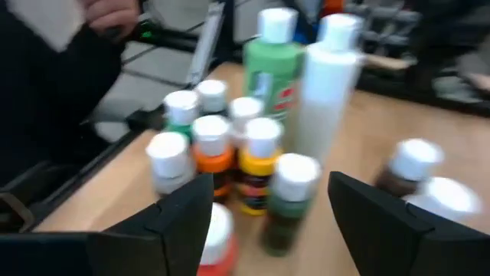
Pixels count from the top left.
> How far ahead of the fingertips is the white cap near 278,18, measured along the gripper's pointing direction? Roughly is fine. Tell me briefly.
Roughly 0.13 m ahead of the tips.
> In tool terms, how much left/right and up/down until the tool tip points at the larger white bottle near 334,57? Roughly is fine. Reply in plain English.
Needs 0.06 m right and 0.05 m up to point at the larger white bottle near 334,57.
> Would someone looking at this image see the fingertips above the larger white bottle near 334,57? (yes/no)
No.
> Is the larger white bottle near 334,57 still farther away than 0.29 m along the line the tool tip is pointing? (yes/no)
no
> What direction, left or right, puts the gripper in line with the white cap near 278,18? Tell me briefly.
I'd say right.
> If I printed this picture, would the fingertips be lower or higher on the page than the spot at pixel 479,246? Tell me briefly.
The fingertips are higher in the picture.
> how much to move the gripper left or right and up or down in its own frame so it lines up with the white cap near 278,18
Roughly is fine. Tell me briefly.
Go 0.02 m right and 0.08 m up.
